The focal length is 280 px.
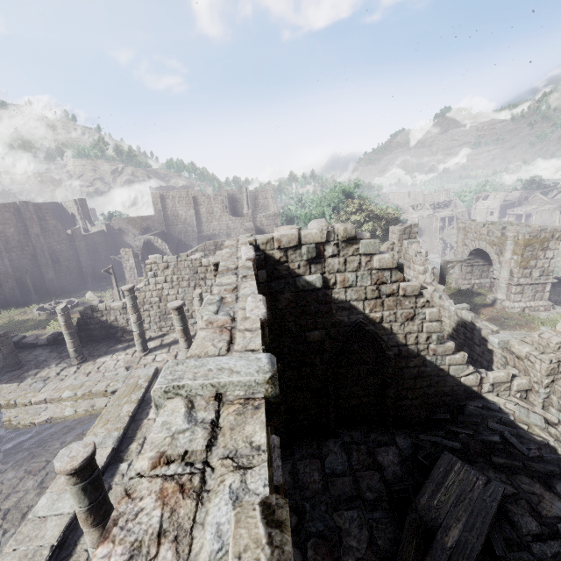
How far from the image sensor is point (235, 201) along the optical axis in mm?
55656

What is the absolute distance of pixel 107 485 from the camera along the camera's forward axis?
8406 millimetres

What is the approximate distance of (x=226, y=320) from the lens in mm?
2914

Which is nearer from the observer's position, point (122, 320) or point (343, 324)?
point (343, 324)

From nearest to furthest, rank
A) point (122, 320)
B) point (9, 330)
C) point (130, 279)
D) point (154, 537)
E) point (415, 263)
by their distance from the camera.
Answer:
point (154, 537) → point (415, 263) → point (122, 320) → point (9, 330) → point (130, 279)

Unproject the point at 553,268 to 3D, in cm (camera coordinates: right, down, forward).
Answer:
(1916, -83, 1969)

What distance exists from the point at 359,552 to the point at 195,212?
4647 cm

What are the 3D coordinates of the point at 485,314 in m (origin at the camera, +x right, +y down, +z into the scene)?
(14.73, 2.43, 20.19)

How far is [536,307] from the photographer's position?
66.7 feet

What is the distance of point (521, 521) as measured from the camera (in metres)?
6.72

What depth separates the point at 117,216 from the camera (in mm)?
55281

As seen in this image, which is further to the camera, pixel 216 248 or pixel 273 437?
pixel 216 248

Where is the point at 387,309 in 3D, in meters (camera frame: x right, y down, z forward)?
(3.12, 0.85, 8.15)

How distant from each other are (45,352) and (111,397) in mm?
7813

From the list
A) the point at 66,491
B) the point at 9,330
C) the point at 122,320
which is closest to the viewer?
the point at 66,491

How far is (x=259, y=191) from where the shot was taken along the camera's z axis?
55656 millimetres

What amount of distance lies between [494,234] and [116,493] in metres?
27.0

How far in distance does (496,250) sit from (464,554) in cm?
2175

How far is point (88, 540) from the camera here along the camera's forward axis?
5137mm

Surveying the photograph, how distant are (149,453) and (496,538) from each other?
8898 millimetres

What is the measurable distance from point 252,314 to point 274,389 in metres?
1.26

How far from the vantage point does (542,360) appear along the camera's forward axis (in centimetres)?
891

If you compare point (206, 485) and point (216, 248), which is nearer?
point (206, 485)
